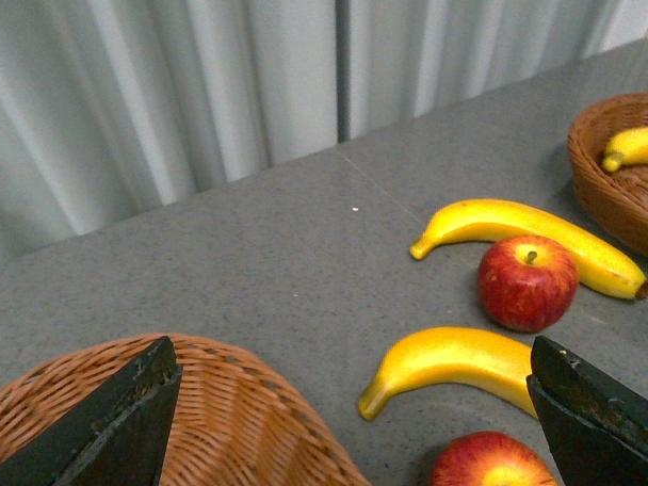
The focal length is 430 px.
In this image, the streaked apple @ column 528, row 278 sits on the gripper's right.
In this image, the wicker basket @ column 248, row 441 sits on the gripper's left.
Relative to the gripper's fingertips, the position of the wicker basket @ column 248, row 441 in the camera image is lower.
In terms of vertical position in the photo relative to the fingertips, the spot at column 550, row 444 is further down.
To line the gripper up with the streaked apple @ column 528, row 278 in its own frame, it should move 15.1 cm right and 9.9 cm down.
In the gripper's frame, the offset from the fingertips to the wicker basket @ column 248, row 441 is 4.5 cm left, 16.7 cm down and 9.5 cm forward.
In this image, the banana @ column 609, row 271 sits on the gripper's right.
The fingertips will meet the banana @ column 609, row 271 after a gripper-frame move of 24.2 cm right, 11.8 cm down and 21.8 cm forward.
